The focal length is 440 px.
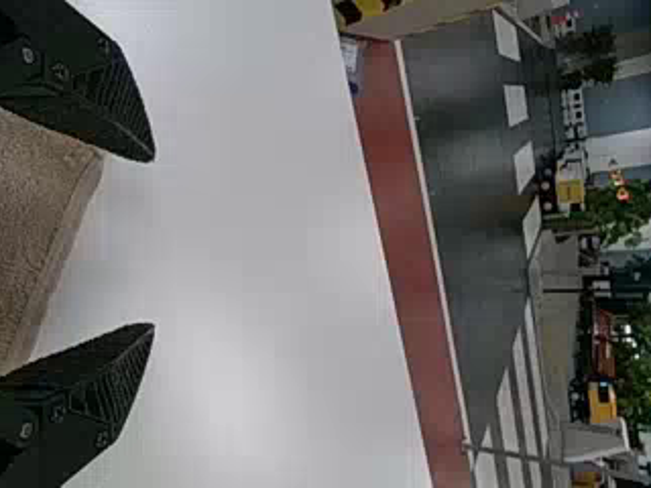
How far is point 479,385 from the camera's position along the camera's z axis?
372.6cm

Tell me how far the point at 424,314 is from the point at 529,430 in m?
3.50

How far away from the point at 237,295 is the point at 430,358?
277.5cm

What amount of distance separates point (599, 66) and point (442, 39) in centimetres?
1144.9

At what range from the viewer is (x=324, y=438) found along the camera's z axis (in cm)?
36.1

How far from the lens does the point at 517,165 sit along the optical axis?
6.18 m

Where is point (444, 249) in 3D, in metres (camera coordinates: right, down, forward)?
(0.888, 0.038, 3.319)

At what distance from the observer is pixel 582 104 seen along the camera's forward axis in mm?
13171

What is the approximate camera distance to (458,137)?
3.87 m

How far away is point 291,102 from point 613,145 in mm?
15585

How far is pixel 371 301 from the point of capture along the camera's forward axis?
0.44 meters

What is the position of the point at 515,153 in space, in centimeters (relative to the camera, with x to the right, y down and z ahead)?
(264.1, -126.0, 615.7)

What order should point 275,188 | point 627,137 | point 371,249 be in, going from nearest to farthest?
point 275,188, point 371,249, point 627,137

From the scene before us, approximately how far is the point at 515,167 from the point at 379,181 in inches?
169.95

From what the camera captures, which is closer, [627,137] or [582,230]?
[582,230]

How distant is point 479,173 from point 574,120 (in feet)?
37.00

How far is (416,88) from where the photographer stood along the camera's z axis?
3061 millimetres

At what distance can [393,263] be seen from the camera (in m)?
2.55

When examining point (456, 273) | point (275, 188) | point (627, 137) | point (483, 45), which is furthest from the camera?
point (627, 137)

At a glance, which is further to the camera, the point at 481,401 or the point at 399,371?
the point at 481,401

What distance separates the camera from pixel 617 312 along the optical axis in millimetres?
12019

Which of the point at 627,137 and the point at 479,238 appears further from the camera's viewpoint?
the point at 627,137

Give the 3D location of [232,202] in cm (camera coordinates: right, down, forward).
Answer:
(-6.2, -2.8, 29.2)
